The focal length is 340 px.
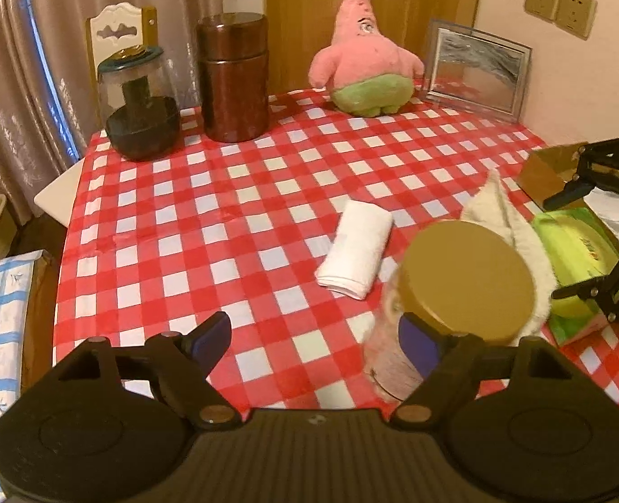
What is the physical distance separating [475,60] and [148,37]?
2.793 ft

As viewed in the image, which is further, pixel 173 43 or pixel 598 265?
pixel 173 43

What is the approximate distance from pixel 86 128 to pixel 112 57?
3.781ft

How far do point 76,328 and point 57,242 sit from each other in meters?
1.42

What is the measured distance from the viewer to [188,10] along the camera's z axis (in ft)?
3.35

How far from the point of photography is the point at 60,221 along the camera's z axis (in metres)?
0.85

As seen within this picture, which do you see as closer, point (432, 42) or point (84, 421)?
point (84, 421)

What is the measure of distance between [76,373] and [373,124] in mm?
561

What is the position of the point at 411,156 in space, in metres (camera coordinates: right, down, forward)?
(0.157, -0.145, 0.487)

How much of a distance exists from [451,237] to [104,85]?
0.48 meters

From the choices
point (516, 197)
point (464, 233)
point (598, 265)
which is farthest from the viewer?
point (516, 197)

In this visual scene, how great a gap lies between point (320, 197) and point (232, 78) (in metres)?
0.22

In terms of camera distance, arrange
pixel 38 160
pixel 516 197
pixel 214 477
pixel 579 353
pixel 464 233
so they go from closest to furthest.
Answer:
pixel 214 477, pixel 464 233, pixel 579 353, pixel 516 197, pixel 38 160

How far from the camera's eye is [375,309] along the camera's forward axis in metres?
0.33

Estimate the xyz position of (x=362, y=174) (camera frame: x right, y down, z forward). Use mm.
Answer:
(73, -108, 457)

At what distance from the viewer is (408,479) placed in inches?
1.68

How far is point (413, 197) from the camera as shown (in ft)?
1.41

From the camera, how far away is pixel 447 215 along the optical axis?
407mm

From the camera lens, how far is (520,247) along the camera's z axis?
29.2 centimetres

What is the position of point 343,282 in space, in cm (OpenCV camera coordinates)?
(3.3, 3.1, 32.9)

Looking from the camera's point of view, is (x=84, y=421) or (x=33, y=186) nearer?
(x=84, y=421)

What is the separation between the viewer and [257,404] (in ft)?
0.86

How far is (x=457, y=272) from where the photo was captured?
0.19m
